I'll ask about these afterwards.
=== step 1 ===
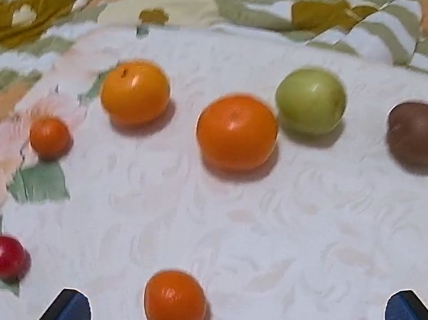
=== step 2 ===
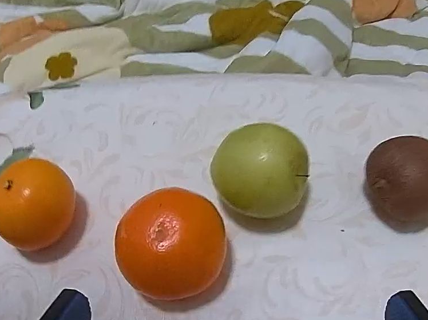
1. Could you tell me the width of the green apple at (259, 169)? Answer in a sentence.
The green apple at (259, 169) is roughly 2.1 inches across.
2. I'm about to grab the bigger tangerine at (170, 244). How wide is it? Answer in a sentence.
The true width of the bigger tangerine at (170, 244) is 2.2 inches.
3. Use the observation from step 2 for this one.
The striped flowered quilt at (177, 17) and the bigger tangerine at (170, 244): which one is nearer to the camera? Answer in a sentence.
Looking at the striped flowered quilt at (177, 17) and the bigger tangerine at (170, 244), what sits nearer the lens is the bigger tangerine.
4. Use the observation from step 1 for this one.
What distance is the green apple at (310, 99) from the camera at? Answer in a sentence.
As far as I can tell, the green apple at (310, 99) is 9.6 inches from the camera.
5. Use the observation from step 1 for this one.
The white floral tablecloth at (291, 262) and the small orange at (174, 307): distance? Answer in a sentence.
The white floral tablecloth at (291, 262) and the small orange at (174, 307) are 3.2 inches apart.
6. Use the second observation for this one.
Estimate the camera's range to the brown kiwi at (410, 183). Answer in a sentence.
The camera depth at the brown kiwi at (410, 183) is 7.1 inches.
